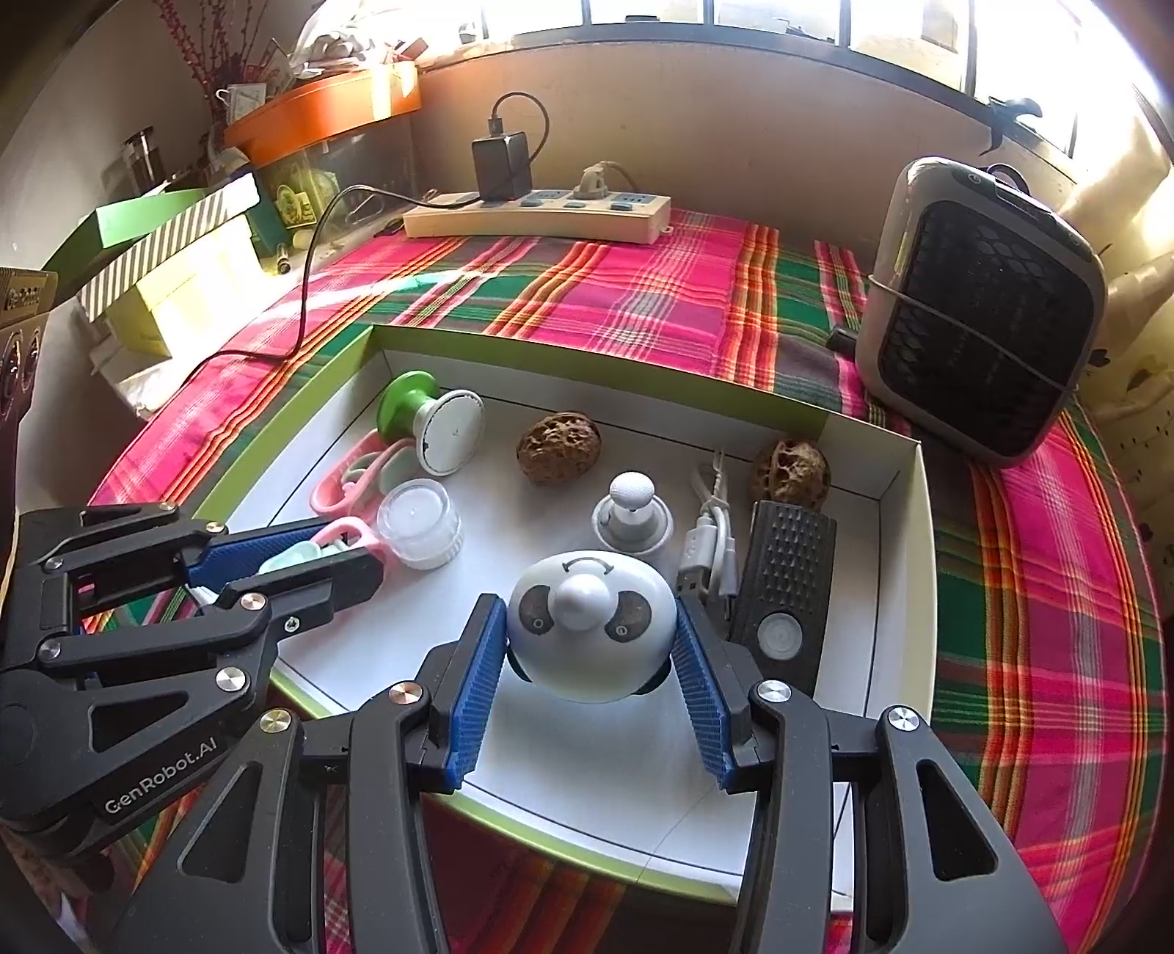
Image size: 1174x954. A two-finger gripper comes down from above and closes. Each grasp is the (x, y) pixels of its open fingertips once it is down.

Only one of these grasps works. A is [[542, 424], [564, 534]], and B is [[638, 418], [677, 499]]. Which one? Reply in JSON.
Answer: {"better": "A", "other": "misses"}

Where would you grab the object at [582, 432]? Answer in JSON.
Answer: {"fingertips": [[500, 487], [618, 452]]}

